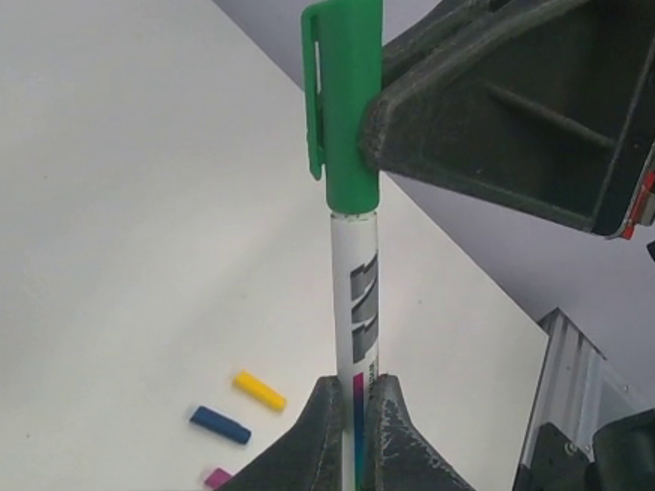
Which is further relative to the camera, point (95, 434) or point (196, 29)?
point (196, 29)

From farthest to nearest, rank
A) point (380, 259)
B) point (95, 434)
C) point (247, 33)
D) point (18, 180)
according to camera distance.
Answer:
point (247, 33)
point (380, 259)
point (18, 180)
point (95, 434)

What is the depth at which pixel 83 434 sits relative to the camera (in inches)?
13.72

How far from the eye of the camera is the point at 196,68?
615 millimetres

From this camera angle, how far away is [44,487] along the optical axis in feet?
1.055

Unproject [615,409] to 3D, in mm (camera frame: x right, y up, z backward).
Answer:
(363, -206, -689)

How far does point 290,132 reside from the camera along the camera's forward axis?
2.113 feet

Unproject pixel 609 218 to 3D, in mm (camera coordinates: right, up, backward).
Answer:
(76, 8, -152)

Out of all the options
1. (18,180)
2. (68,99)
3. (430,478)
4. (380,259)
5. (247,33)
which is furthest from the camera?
(247,33)

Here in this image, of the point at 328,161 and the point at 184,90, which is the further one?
the point at 184,90

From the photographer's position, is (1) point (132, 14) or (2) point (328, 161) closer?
(2) point (328, 161)

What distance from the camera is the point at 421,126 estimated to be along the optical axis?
0.117 m

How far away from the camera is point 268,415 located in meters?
0.423

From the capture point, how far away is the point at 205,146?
0.555 metres

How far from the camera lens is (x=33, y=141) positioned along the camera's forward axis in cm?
45.4

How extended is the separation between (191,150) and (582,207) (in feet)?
1.439

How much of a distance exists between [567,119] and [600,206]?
0.091 feet

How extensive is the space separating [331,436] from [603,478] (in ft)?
1.433

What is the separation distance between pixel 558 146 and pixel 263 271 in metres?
0.380

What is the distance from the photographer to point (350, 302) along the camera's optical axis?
126 millimetres

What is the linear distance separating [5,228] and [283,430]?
8.95 inches

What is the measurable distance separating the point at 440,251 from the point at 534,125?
0.550 m

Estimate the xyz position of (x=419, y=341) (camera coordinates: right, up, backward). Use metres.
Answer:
(0.091, -0.095, -0.566)
